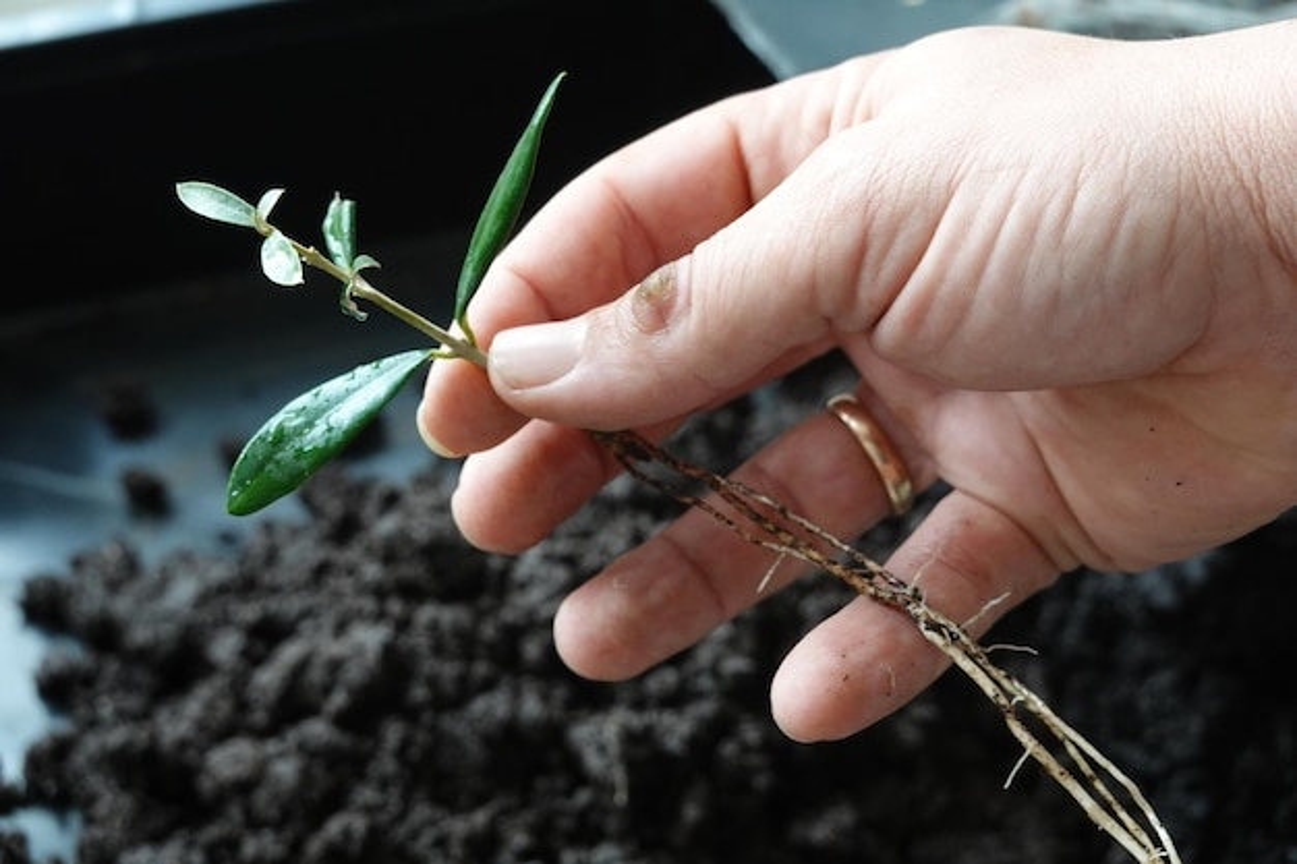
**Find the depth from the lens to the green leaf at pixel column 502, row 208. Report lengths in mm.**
Looking through the camera, the green leaf at pixel column 502, row 208 is about 318 millimetres away.

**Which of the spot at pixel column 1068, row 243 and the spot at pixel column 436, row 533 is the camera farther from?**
Between the spot at pixel column 1068, row 243 and the spot at pixel column 436, row 533, the greater distance from the camera belongs to the spot at pixel column 436, row 533.

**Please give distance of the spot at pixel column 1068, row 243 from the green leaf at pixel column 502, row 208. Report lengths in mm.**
Measured point to point, the spot at pixel column 1068, row 243 and the green leaf at pixel column 502, row 208 are 85 millimetres apart.

